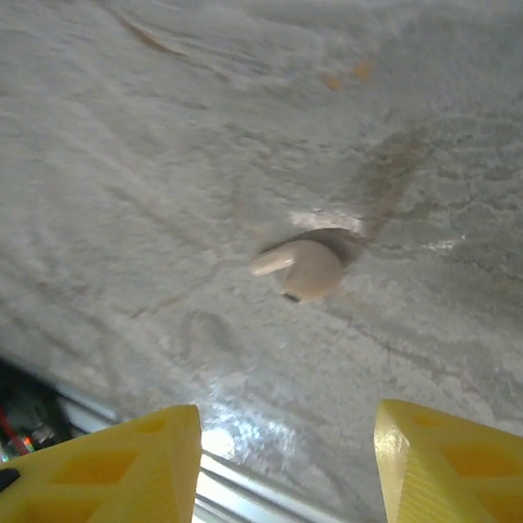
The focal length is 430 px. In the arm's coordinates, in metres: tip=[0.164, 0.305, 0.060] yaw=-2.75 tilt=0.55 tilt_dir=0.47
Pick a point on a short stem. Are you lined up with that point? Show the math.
Short stem: pixel (299, 268)
Where the gripper would land: (363, 321)
Error right in the image ~ -0.019 m
Error up in the image ~ 0.015 m
Image right, in the arm's axes = (cos(yaw), sin(yaw)) = (cos(-2.75), sin(-2.75)) = (-0.924, -0.382)
Image up, in the arm's axes = (-sin(yaw), cos(yaw)) = (0.382, -0.924)
Move = error right * image right + error up * image up = -0.019 * (-0.924, -0.382) + 0.015 * (0.382, -0.924) = (0.023, -0.007) m
New position = tip + move = (0.164, 0.305) + (0.023, -0.007) = (0.187, 0.298) m
Distance to move = sqrt(0.023**2 + (-0.007)**2) = 0.024 m
Lined up (within 0.02 m)? 0.024 >= 0.02, so no
